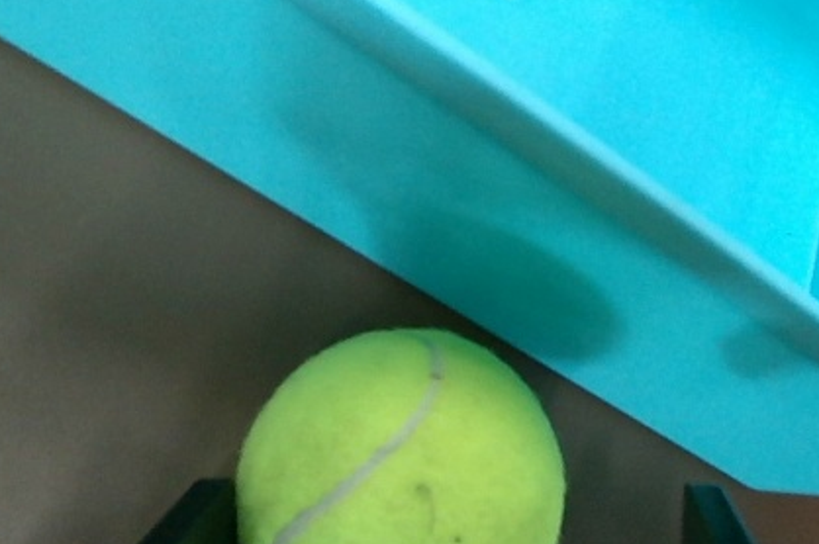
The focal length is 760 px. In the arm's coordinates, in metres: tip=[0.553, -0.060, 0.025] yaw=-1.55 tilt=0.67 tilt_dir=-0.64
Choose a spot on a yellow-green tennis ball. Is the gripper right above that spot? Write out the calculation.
Yellow-green tennis ball: at (400, 472)
Going straight down, the gripper lands at: (466, 501)
Error right in the image ≈ -0.023 m
Error up in the image ≈ 0.003 m
Image right, in the arm's axes = (cos(yaw), sin(yaw)) = (cos(-1.55), sin(-1.55)) = (0.021, -1.000)
Image up, in the arm's axes = (-sin(yaw), cos(yaw)) = (1.000, 0.021)
Move = error right × image right + error up × image up = -0.023 × (0.021, -1.000) + 0.003 × (1.000, 0.021) = (0.003, 0.023) m
Goal = tip + move = (0.553, -0.060) + (0.003, 0.023) = (0.556, -0.037) m
Distance to move = √(0.003² + 0.023²) = 0.023 m
Lined up (within 0.02 m)? 0.023 ≥ 0.02, so no
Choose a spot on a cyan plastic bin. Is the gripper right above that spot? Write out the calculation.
Cyan plastic bin: at (696, 65)
Going straight down, the gripper lands at: (466, 501)
Error right in the image ≈ 0.112 m
Error up in the image ≈ 0.167 m
Image right, in the arm's axes = (cos(yaw), sin(yaw)) = (cos(-1.55), sin(-1.55)) = (0.021, -1.000)
Image up, in the arm's axes = (-sin(yaw), cos(yaw)) = (1.000, 0.021)
Move = error right × image right + error up × image up = 0.112 × (0.021, -1.000) + 0.167 × (1.000, 0.021) = (0.169, -0.108) m
Goal = tip + move = (0.553, -0.060) + (0.169, -0.108) = (0.722, -0.168) m
Distance to move = √(0.169² + (-0.108)²) = 0.201 m
Lined up (within 0.02 m)? 0.201 ≥ 0.02, so no
